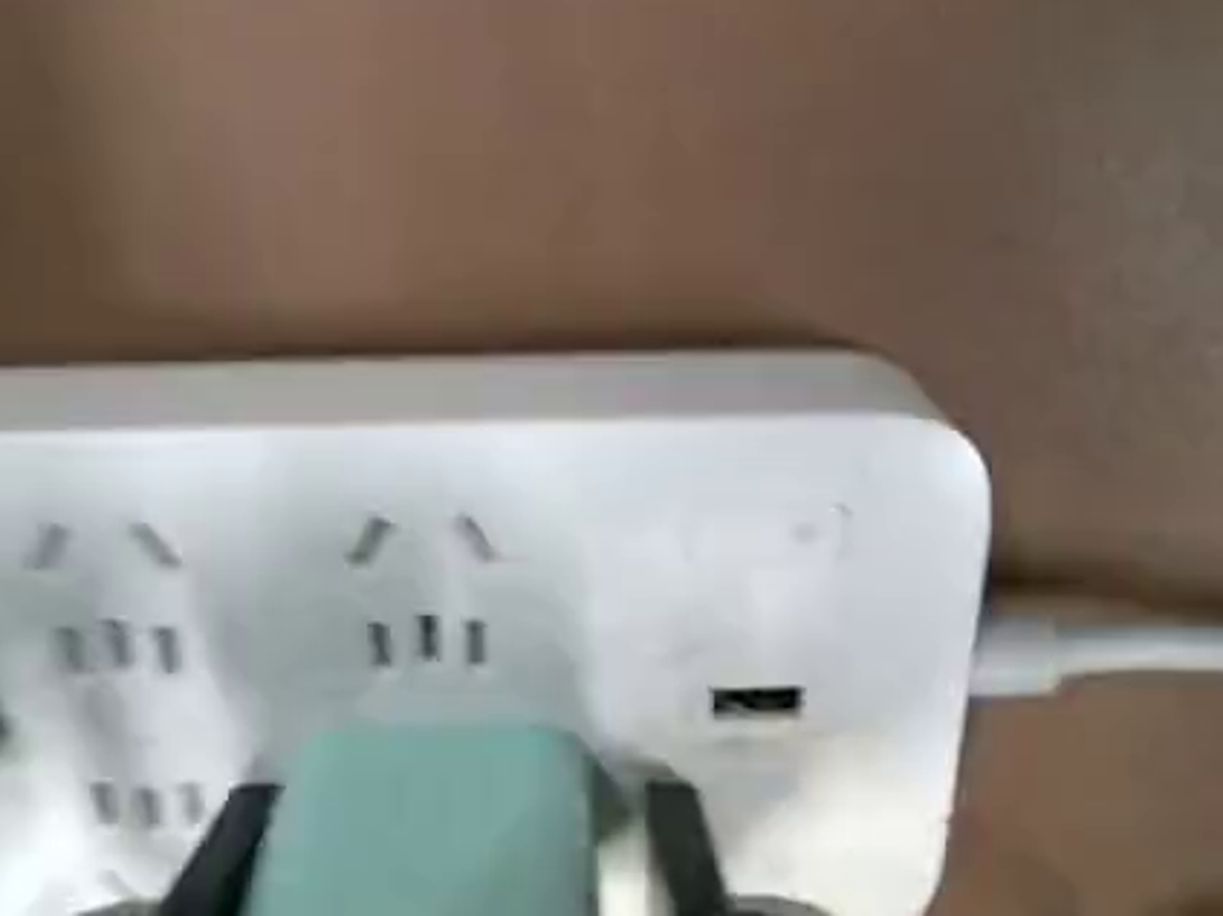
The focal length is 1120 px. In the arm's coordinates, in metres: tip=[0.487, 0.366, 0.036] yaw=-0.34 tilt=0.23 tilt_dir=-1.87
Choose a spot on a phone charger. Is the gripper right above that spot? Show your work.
Phone charger: at (426, 905)
Going straight down, the gripper lands at: (471, 827)
Error right in the picture ≈ -0.002 m
Error up in the picture ≈ 0.018 m, after correcting for the viewing angle (in raw pixels, the point is below the landing spot)
Picture right, in the arm's axes = (cos(yaw), sin(yaw)) = (cos(-0.34), sin(-0.34)) = (0.943, -0.333)
Picture up, in the arm's axes = (-sin(yaw), cos(yaw)) = (0.333, 0.943)
Move = error right * picture right + error up * picture up = -0.002 * (0.943, -0.333) + 0.018 * (0.333, 0.943) = (0.004, 0.018) m
New position = tip + move = (0.487, 0.366) + (0.004, 0.018) = (0.491, 0.384) m
Length of the move = sqrt(0.004^2 + 0.018^2) = 0.018 m
Lined up (within 0.02 m)? 0.018 < 0.02, so yes
